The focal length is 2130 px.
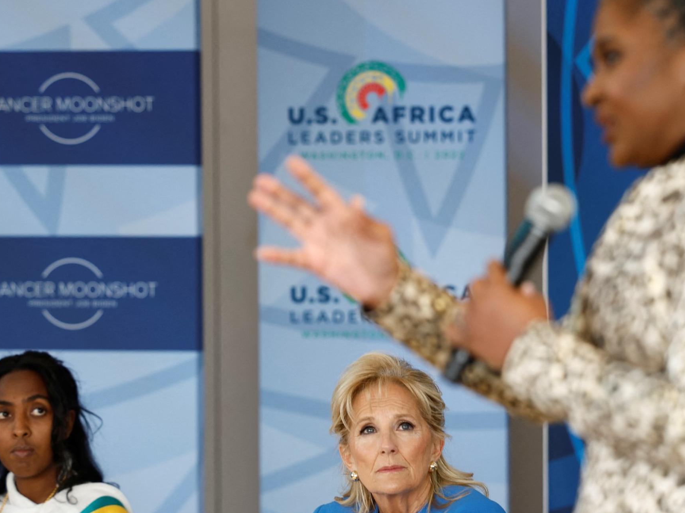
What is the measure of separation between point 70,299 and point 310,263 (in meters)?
6.91

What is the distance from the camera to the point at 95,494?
581 cm

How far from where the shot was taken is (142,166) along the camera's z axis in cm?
893

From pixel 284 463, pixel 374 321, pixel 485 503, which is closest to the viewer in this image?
pixel 374 321

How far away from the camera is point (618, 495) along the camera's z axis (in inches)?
85.3

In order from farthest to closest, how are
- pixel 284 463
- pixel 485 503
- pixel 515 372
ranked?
pixel 284 463
pixel 485 503
pixel 515 372

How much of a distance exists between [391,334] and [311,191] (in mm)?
250

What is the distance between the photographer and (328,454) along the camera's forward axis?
869cm

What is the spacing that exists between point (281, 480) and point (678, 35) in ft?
22.2

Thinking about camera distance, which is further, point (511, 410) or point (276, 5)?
point (276, 5)

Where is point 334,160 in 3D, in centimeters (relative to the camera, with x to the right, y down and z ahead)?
(-3, -40, 878)

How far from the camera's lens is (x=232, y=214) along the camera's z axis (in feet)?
29.0

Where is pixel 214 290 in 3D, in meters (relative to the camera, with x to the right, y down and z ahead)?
(-0.53, 0.14, 8.86)

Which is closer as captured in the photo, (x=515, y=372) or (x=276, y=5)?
(x=515, y=372)

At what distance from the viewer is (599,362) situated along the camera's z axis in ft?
6.53

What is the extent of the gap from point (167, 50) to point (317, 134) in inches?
28.3

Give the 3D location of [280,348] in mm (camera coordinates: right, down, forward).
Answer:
(-255, 379, 8787)

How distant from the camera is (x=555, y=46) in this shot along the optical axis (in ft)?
27.5

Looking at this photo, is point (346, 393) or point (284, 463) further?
point (284, 463)

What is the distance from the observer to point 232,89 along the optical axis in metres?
8.79

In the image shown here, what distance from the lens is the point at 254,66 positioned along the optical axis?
8.77 m

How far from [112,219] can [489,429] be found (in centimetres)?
183

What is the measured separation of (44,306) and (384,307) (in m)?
6.82
